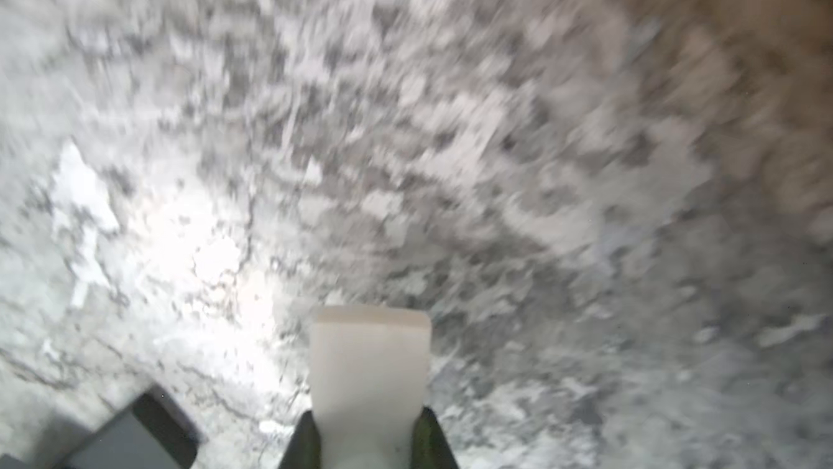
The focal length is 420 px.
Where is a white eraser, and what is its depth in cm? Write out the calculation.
Location: (368, 344)
Edges: (313, 414), (416, 418)
Size in pixels = sqrt((416 - 313)^2 + (418 - 414)^2) = 103 px
Physical size ≈ 2.0 cm
Depth = focal length * physical size / size in pixels = 420 * 2.0 / 103 = 8.2 cm
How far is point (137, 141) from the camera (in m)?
0.122
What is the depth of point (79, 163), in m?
0.123
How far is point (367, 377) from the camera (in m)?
0.081
